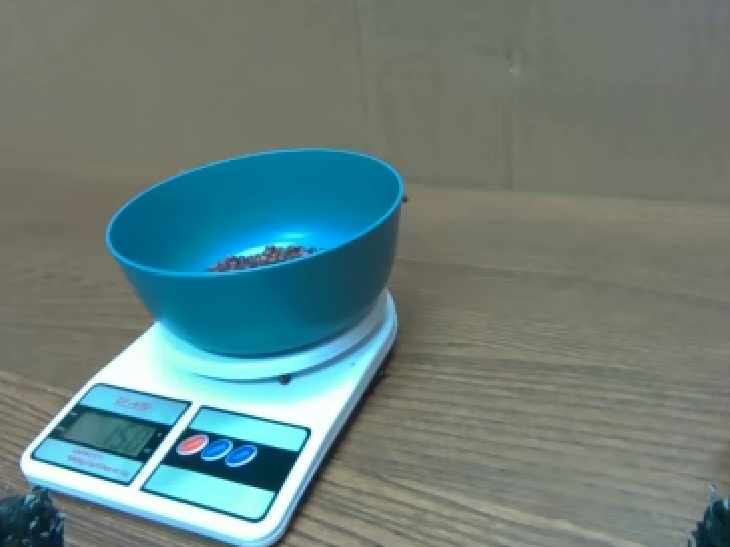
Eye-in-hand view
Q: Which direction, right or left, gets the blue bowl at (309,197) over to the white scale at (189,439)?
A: left
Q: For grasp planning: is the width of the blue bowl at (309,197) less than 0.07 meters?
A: no
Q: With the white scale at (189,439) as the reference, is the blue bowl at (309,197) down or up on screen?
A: up
